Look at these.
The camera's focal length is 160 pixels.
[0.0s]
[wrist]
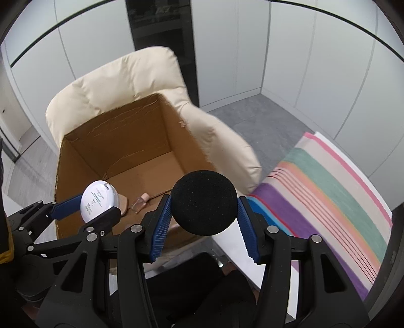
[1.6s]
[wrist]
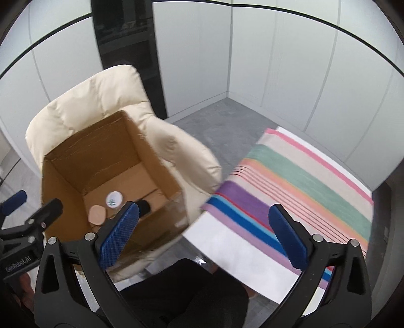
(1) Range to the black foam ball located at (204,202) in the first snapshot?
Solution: 11.3 centimetres
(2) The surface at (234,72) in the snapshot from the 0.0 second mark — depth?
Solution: 113.9 centimetres
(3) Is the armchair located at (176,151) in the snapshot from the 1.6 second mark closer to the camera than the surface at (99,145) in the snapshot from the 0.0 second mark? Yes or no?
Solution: no
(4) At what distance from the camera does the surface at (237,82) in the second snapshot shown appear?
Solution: 141.0 centimetres
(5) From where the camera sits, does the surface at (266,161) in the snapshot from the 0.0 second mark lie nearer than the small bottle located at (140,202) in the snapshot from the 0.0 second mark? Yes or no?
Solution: no
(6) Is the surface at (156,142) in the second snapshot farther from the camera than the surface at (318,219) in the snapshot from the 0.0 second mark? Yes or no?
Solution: yes
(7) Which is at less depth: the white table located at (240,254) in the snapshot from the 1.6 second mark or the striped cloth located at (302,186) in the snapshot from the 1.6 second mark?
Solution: the white table
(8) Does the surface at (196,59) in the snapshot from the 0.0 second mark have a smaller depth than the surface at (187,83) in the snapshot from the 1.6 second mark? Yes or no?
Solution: yes
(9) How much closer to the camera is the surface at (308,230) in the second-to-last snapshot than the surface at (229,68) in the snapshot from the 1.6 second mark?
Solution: 108.2 centimetres
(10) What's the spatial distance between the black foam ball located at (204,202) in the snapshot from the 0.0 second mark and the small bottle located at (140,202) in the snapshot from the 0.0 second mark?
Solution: 33.5 centimetres
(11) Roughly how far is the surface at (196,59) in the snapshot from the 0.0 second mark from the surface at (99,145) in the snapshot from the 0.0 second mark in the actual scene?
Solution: 87.8 centimetres
